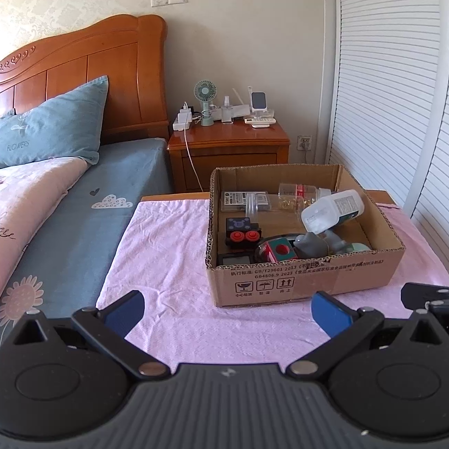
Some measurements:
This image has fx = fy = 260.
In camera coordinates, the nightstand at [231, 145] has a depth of 945 millimetres.
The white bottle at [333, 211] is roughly 43 millimetres across.
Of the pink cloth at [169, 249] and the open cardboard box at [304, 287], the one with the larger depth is the pink cloth.
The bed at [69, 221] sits 624 millimetres from the camera.
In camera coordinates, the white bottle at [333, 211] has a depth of 326 millimetres.
